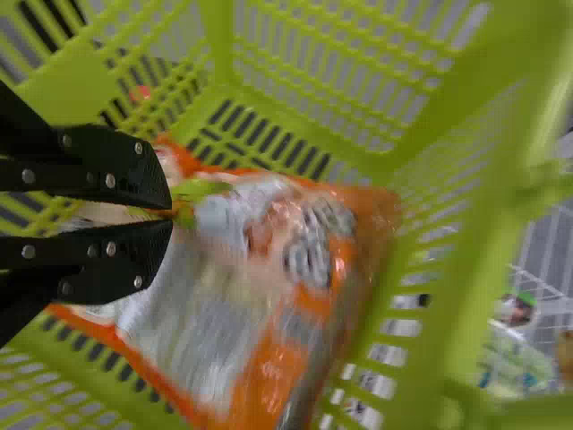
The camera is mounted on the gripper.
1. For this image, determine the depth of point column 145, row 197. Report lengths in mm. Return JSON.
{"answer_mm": 144}
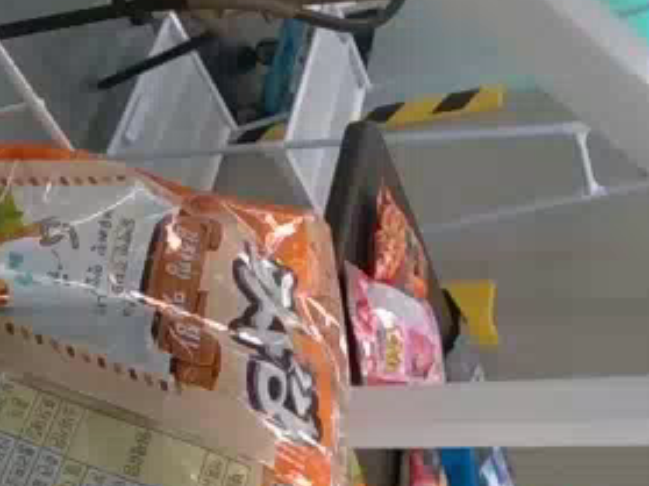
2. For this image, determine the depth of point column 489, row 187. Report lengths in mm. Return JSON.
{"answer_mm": 1871}
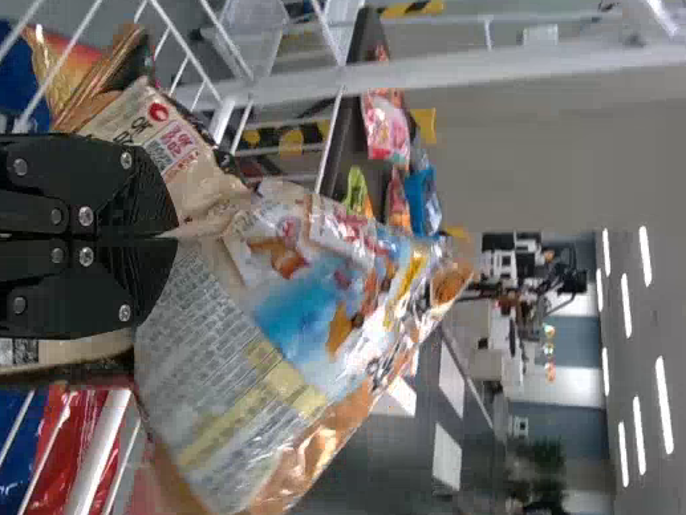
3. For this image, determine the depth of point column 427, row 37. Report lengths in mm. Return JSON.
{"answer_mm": 1834}
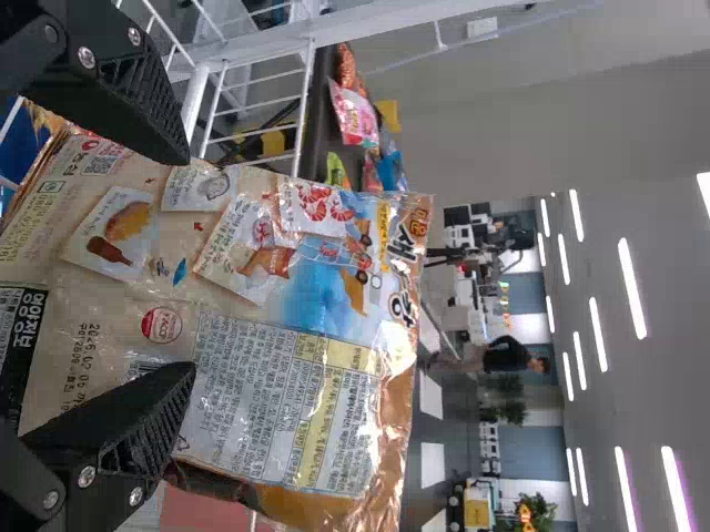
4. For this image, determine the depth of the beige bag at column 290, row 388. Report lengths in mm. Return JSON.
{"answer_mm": 163}
